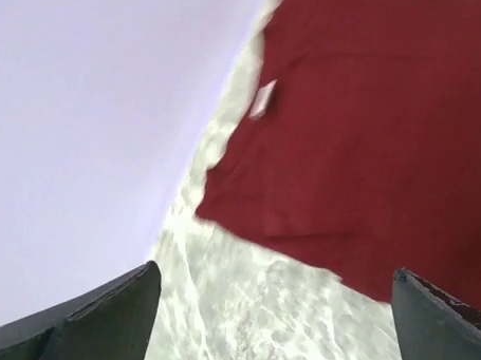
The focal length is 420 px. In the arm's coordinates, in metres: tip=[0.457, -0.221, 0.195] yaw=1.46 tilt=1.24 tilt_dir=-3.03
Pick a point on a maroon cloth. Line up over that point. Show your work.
Maroon cloth: pixel (442, 135)
Where the gripper would land: (423, 316)
Offset right in the picture ≈ 0.026 m
Offset up in the picture ≈ 0.133 m
Picture right, in the arm's axes = (cos(yaw), sin(yaw)) = (cos(1.46), sin(1.46)) = (0.111, 0.994)
Picture up, in the arm's axes = (-sin(yaw), cos(yaw)) = (-0.994, 0.111)
Move = offset right * picture right + offset up * picture up = 0.026 * (0.111, 0.994) + 0.133 * (-0.994, 0.111) = (-0.129, 0.041) m
Target = tip + move = (0.457, -0.221) + (-0.129, 0.041) = (0.328, -0.180) m
Distance to move = sqrt((-0.129)^2 + 0.041^2) = 0.135 m
Lined up to begin with (within 0.02 m)? 0.135 >= 0.02, so no
